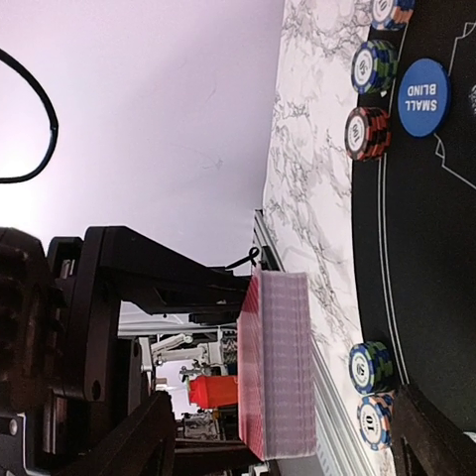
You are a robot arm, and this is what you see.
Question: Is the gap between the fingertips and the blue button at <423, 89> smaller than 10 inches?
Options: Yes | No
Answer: Yes

